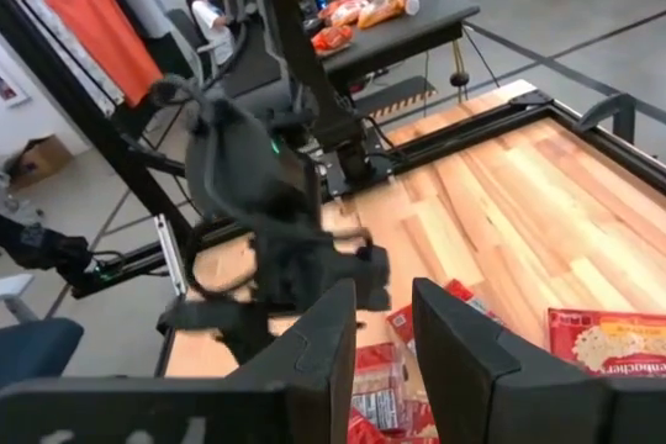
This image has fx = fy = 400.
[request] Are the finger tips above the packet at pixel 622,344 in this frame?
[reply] yep
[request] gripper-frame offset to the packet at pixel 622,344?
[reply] right 25.1 cm, then down 18.6 cm, then forward 22.1 cm
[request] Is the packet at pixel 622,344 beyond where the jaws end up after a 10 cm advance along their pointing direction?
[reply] yep
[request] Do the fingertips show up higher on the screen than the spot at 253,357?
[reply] yep
